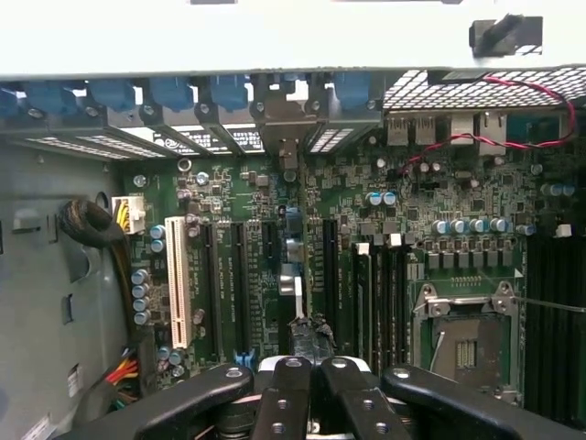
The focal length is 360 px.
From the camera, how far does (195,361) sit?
0.25 m

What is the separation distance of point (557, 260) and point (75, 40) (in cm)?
29.8

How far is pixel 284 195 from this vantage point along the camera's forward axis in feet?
0.80

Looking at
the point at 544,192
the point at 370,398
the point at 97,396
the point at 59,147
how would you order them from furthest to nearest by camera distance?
the point at 544,192 → the point at 97,396 → the point at 59,147 → the point at 370,398

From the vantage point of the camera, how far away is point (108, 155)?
0.673 feet

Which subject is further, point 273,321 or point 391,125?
point 273,321

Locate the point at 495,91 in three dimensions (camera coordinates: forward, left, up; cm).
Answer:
(17.2, -9.8, 6.4)

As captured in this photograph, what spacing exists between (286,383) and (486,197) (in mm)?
212

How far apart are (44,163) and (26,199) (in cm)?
2.1

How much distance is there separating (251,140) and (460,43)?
0.427 feet

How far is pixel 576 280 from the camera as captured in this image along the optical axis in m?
0.25

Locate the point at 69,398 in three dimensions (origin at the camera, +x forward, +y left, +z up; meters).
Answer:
(0.184, 0.115, -0.090)

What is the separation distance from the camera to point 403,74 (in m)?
0.14

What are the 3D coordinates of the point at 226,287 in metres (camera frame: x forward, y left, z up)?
(0.247, 0.045, -0.043)

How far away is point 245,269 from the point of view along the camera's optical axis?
243 mm

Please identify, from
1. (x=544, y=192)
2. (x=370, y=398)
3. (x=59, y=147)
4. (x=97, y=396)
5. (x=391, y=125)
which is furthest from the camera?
(x=544, y=192)

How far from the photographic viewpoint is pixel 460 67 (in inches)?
3.68

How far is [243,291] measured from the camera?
245 mm

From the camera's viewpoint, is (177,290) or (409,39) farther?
(177,290)

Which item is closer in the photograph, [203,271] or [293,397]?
[293,397]

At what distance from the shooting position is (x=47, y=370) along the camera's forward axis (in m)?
0.17

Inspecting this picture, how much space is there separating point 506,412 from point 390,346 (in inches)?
6.85

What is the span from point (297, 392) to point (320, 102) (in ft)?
0.32
